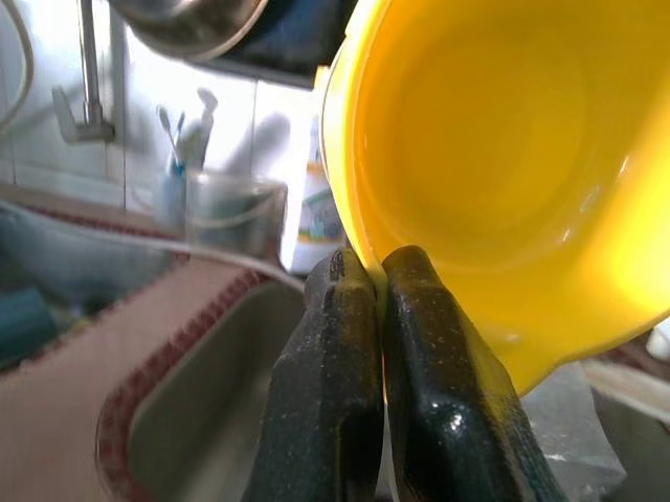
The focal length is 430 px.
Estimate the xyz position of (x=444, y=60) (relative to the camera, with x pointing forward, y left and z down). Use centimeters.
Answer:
(12.2, -3.2, -5.4)

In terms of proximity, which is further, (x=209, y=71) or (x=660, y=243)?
(x=209, y=71)

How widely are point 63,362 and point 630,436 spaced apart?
432 millimetres

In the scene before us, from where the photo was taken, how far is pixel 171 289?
40.4cm

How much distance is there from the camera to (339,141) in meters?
0.08

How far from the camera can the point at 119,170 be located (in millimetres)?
587

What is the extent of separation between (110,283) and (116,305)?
0.659 ft

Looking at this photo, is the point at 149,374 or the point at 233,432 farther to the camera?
the point at 233,432

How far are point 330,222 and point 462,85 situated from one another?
334 mm

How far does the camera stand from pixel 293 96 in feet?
1.67

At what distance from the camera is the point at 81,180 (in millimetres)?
604

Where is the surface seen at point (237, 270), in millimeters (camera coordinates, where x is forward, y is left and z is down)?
(457, 104, 27)

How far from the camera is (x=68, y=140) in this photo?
1.684 feet

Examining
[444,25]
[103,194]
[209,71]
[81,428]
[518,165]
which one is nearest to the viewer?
[444,25]

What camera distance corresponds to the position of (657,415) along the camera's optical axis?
12.30 inches

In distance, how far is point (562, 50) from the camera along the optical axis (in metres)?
0.13

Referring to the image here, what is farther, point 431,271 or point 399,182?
point 399,182

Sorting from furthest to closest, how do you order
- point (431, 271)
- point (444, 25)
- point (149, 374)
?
1. point (149, 374)
2. point (444, 25)
3. point (431, 271)

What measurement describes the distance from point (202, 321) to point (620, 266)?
0.31 m

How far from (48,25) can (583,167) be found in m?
0.65

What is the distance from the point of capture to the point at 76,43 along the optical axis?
54.1 cm

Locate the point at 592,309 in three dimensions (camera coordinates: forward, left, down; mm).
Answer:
(135, -83, 21)

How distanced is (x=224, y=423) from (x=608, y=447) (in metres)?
0.32
